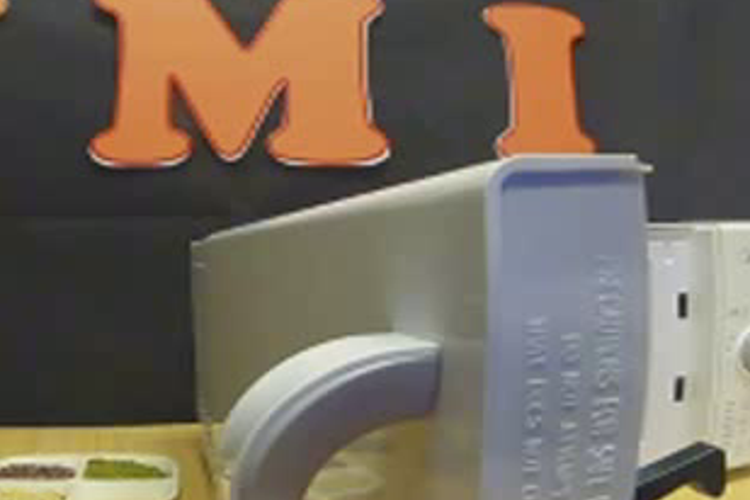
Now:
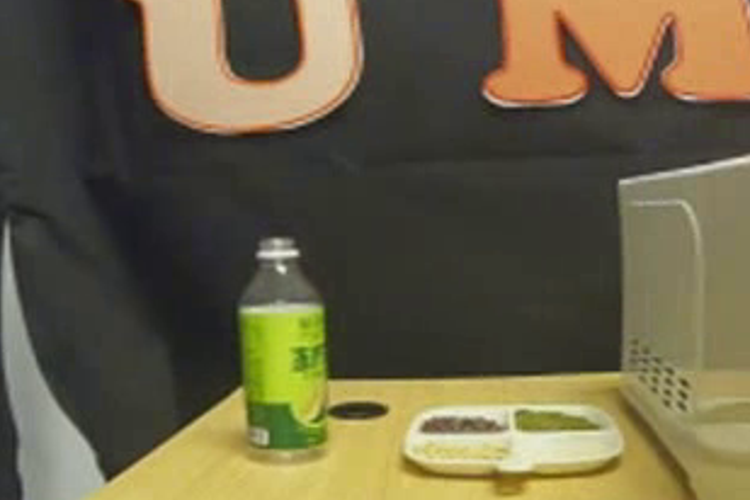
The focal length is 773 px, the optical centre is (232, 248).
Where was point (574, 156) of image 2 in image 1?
[174, 216]
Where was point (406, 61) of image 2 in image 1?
[22, 118]
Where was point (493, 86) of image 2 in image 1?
[100, 145]
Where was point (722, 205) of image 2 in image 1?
[221, 273]
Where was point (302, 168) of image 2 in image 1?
out of view
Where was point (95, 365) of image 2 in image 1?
out of view
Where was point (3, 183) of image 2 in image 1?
out of view
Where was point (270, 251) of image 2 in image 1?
out of view
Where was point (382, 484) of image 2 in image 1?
out of view
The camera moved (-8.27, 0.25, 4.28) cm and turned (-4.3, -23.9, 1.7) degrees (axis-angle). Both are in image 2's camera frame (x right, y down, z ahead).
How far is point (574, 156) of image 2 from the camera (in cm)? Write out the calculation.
Same point in image 1: (174, 216)
Lens distortion: too large to triangulate
Depth by eye ≈ 82.2 cm
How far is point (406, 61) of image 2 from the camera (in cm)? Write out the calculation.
Same point in image 1: (22, 118)
Lens distortion: too large to triangulate
Depth by eye ≈ 87.3 cm
